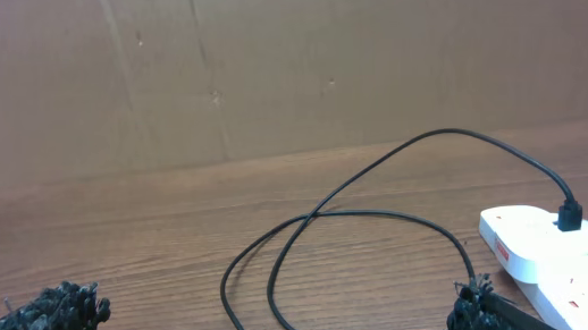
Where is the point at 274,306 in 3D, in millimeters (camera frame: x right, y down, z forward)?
(-18, 127, 327)

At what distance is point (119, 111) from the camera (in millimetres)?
627

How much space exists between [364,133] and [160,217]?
0.350 metres

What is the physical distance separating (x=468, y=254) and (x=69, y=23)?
64.5cm

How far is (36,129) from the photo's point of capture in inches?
25.52

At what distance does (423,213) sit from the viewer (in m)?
0.428

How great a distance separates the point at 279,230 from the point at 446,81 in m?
0.358

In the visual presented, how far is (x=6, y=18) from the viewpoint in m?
0.569

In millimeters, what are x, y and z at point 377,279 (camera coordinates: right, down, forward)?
(77, 107, 346)

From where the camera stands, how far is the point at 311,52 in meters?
0.574

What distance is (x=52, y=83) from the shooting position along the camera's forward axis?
24.03 inches

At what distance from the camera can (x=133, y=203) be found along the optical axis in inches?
22.17

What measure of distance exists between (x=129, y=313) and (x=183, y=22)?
424 mm

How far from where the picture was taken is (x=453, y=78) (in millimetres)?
580

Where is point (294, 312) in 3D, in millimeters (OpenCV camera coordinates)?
(0, 130, 324)

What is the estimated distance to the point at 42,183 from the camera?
69.5 centimetres

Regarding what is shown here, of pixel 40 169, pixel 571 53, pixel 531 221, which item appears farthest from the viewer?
pixel 40 169

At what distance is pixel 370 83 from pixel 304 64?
108 millimetres

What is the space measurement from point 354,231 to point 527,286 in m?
0.169

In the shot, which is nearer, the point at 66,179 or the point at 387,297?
the point at 387,297

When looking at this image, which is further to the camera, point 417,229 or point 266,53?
point 266,53

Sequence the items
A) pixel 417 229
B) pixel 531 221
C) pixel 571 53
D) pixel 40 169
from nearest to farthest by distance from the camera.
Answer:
pixel 531 221
pixel 417 229
pixel 571 53
pixel 40 169

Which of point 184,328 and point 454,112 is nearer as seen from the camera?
point 184,328
